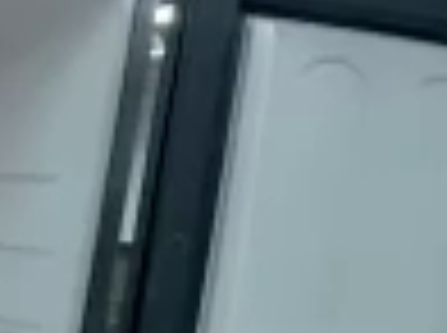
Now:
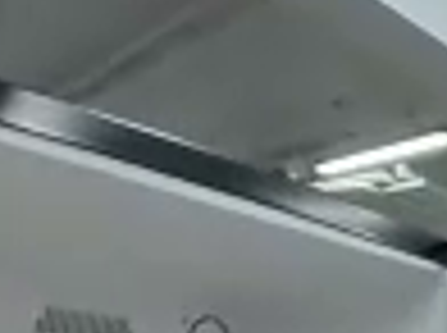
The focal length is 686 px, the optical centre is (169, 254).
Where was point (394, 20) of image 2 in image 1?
out of view
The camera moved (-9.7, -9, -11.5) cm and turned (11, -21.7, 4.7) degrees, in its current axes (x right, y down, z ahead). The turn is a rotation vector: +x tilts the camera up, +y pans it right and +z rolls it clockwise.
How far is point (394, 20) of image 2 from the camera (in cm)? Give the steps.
Same point in image 1: out of view, so can't triangulate
Depth by eye ≈ 183.9 cm
